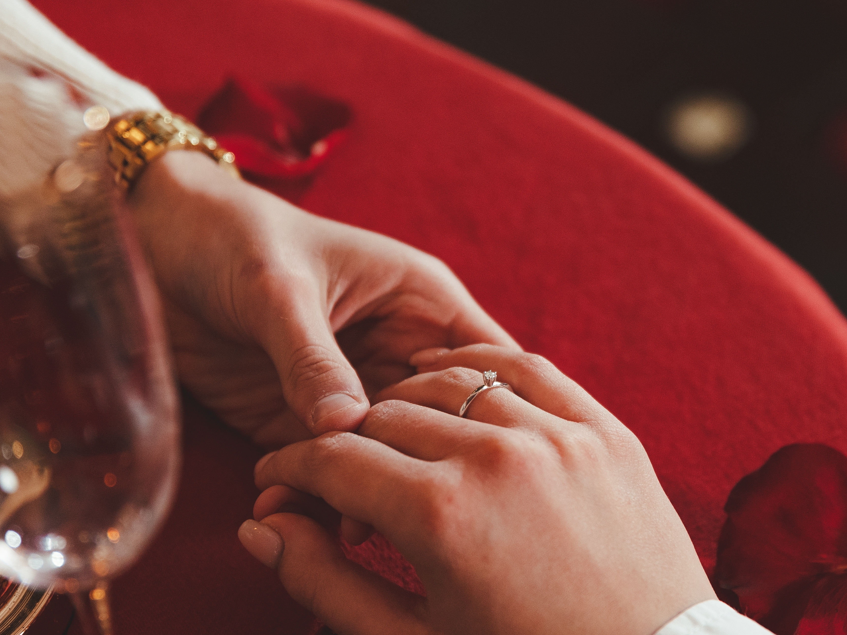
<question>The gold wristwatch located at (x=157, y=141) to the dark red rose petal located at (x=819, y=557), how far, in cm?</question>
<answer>25.6 centimeters.</answer>
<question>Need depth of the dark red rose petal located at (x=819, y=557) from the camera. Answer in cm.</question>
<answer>40.6 centimeters.</answer>
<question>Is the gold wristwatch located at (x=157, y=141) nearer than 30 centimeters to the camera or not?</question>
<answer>No.</answer>
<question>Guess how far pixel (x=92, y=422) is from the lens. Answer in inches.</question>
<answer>12.3 inches.</answer>
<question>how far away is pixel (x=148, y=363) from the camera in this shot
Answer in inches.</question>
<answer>12.1 inches.</answer>
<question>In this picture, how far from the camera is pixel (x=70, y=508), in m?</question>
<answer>0.318 meters.</answer>
